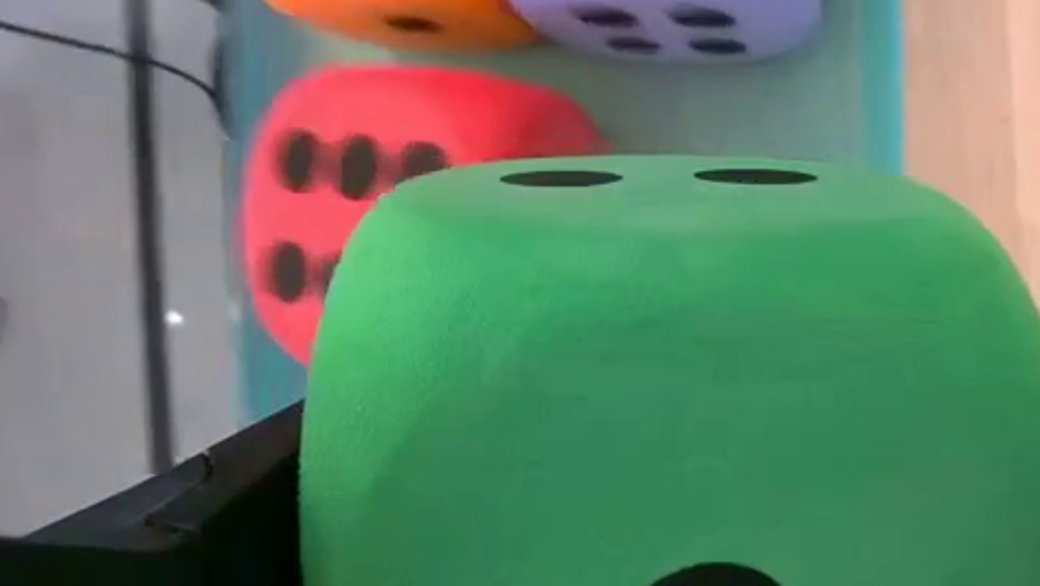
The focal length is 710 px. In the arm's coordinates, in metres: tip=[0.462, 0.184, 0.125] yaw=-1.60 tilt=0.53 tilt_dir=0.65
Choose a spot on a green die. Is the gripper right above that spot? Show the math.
Green die: at (687, 415)
Where the gripper would land: (659, 385)
Offset right in the image ≈ 0.016 m
Offset up in the image ≈ 0.003 m
Image right, in the arm's axes = (cos(yaw), sin(yaw)) = (cos(-1.60), sin(-1.60)) = (-0.029, -1.000)
Image up, in the arm's axes = (-sin(yaw), cos(yaw)) = (1.000, -0.029)
Move = offset right * image right + offset up * image up = 0.016 * (-0.029, -1.000) + 0.003 * (1.000, -0.029) = (0.003, -0.016) m
Target = tip + move = (0.462, 0.184) + (0.003, -0.016) = (0.465, 0.168) m
Distance to move = sqrt(0.003^2 + (-0.016)^2) = 0.016 m
Lined up (within 0.02 m)? 0.016 < 0.02, so yes
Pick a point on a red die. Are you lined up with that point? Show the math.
Red die: at (365, 126)
Where the gripper would land: (659, 385)
Offset right in the image ≈ -0.082 m
Offset up in the image ≈ 0.057 m
Image right, in the arm's axes = (cos(yaw), sin(yaw)) = (cos(-1.60), sin(-1.60)) = (-0.029, -1.000)
Image up, in the arm's axes = (-sin(yaw), cos(yaw)) = (1.000, -0.029)
Move = offset right * image right + offset up * image up = -0.082 * (-0.029, -1.000) + 0.057 * (1.000, -0.029) = (0.059, 0.080) m
Target = tip + move = (0.462, 0.184) + (0.059, 0.080) = (0.521, 0.264) m
Distance to move = sqrt(0.059^2 + 0.080^2) = 0.099 m
Lined up (within 0.02 m)? 0.099 >= 0.02, so no
